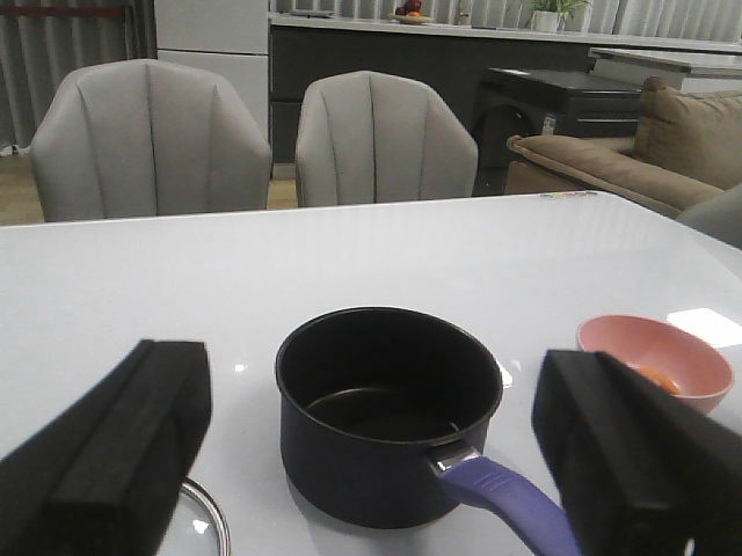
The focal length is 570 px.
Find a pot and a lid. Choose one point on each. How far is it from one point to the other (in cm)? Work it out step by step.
Pot: at (392, 393), depth ~ 52.1 cm
Lid: at (197, 532), depth ~ 38.4 cm
Difference in the image plane ~ 14.7 cm
Depth difference = 52.1 - 38.4 = 13.7 cm
Straight-line distance = sqrt(difference in the image plane**2 + depth difference**2) = sqrt(14.7**2 + 13.7**2) = 20.1 cm
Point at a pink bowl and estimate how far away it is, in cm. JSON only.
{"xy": [642, 342], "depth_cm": 57.4}
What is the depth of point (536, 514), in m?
0.30
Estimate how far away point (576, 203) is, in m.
1.11
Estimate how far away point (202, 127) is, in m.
1.28
